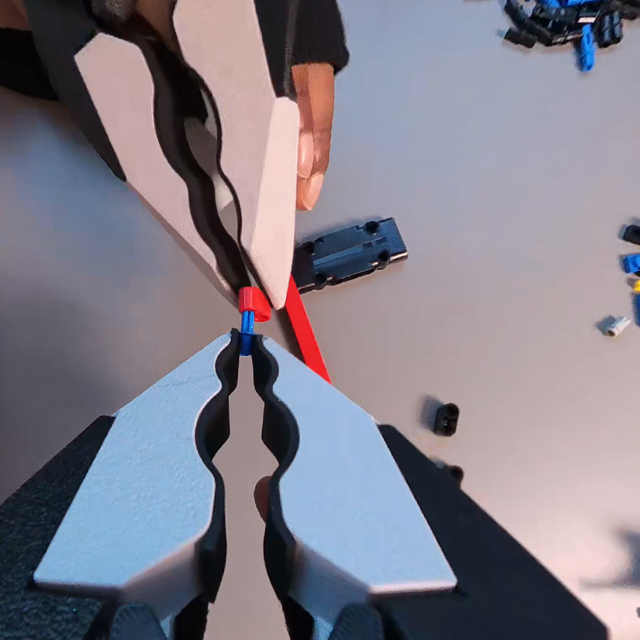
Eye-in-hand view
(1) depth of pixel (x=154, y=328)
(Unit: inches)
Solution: roughly 8.3in
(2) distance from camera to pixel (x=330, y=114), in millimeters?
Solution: roughly 174mm
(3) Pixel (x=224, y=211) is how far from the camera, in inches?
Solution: roughly 9.2in
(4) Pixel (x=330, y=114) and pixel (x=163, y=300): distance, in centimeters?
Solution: roughly 11.3cm
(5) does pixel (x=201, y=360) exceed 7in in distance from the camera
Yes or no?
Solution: no
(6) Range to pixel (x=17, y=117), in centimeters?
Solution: roughly 24.2cm
